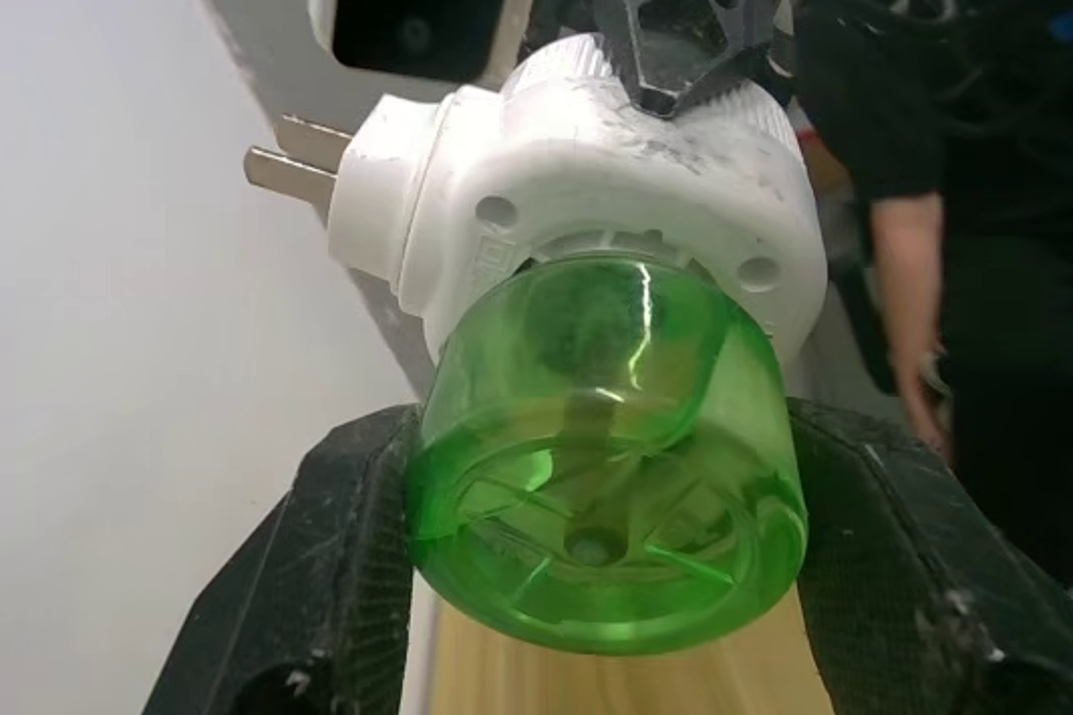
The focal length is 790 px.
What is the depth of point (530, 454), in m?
0.079
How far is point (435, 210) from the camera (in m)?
0.107
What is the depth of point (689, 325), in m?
0.086
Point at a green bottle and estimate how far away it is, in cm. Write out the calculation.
Pixel: (604, 504)
Edges: (561, 261), (630, 654)
Size in the image = √((630 − 561)² + (654 − 261)²) = 399 px
Real size ≈ 4.5 cm
Depth = focal length × real size ÷ size in the image = 790 × 4.5 ÷ 399 = 8.9 cm
